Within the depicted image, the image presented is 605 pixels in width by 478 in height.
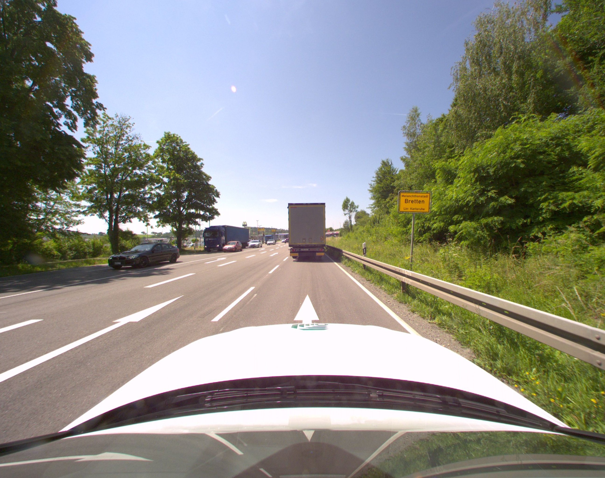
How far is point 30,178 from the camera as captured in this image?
14.3 meters

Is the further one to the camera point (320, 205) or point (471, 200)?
point (320, 205)

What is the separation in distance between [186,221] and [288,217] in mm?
30858

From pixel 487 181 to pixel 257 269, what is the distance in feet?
33.6

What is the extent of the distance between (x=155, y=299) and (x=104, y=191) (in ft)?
106

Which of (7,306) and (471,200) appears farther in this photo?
(471,200)

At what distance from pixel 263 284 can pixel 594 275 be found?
7.84 meters

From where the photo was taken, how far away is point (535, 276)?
5374 millimetres

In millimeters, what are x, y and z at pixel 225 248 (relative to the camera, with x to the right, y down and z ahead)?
(-12709, 1648, 35293)

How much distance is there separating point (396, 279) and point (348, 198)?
1713 inches

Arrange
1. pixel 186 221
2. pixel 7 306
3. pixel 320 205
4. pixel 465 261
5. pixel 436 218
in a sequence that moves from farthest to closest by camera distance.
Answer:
1. pixel 186 221
2. pixel 320 205
3. pixel 436 218
4. pixel 465 261
5. pixel 7 306

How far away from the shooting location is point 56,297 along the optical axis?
6.42 m

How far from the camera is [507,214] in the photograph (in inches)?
301

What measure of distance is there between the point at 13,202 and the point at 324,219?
19560 mm

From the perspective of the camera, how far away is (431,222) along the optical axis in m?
11.0

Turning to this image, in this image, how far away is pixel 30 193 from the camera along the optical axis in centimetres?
1559

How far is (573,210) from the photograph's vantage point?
6.66 metres

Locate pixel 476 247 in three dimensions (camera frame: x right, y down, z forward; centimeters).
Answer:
(597, 34, 794)

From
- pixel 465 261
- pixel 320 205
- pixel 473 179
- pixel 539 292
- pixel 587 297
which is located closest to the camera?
pixel 587 297

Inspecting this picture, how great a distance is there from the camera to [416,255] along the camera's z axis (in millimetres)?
10945

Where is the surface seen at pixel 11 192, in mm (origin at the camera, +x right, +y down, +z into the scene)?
(-19185, -2865, 14703)

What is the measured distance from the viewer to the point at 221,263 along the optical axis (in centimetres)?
1524

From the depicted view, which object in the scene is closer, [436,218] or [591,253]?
[591,253]
